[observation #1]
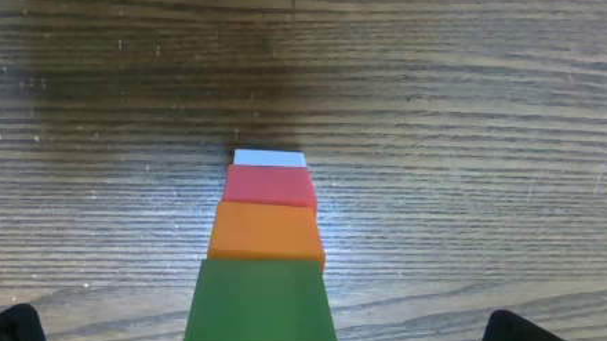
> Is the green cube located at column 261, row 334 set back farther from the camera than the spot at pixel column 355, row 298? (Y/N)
N.
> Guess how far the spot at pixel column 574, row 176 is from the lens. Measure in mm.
186 mm.
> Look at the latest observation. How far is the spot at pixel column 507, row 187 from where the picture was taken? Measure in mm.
185 mm.
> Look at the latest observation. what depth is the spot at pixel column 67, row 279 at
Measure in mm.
179 mm.
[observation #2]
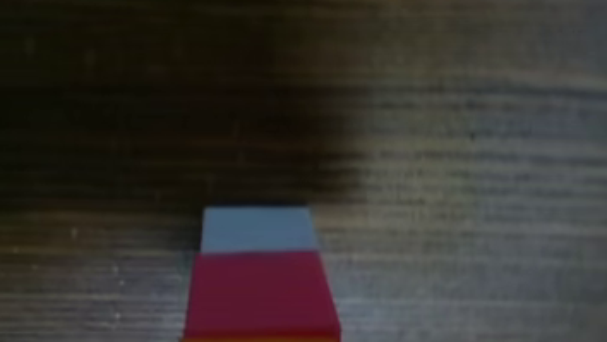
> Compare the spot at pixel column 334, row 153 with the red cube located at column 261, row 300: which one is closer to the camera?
The red cube located at column 261, row 300.
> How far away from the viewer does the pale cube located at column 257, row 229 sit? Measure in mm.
126 mm.
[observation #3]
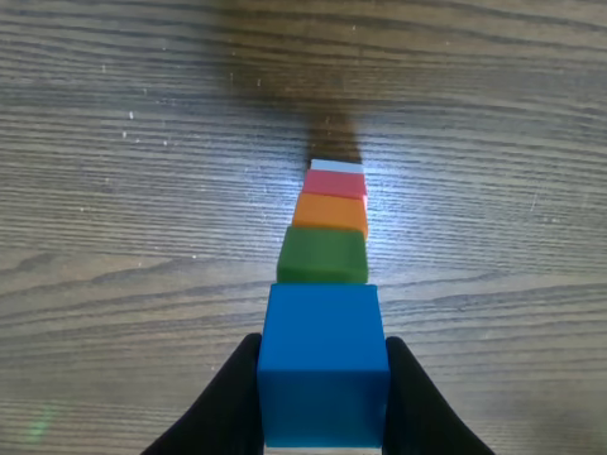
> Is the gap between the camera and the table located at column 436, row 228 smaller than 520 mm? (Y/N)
Y.
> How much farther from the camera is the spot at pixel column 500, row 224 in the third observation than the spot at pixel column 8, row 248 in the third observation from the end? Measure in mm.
43 mm.
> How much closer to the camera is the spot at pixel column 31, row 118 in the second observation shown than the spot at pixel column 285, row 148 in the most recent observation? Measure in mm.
84 mm.
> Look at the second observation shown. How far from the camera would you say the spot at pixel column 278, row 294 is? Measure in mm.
100 mm.
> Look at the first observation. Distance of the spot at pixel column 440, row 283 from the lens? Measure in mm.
197 mm.
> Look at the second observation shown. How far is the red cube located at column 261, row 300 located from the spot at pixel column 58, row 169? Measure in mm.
63 mm.
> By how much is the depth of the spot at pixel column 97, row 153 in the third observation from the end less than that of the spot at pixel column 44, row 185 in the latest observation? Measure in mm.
62 mm.
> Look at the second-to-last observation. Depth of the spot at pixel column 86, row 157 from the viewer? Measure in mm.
128 mm.
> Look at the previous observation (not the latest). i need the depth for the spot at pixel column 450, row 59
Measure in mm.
132 mm.
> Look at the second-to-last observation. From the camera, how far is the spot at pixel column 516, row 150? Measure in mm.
142 mm.
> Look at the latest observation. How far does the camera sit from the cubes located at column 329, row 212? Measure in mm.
143 mm.
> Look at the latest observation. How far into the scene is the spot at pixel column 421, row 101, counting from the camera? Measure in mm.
193 mm.
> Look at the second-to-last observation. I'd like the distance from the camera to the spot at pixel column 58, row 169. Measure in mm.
128 mm.
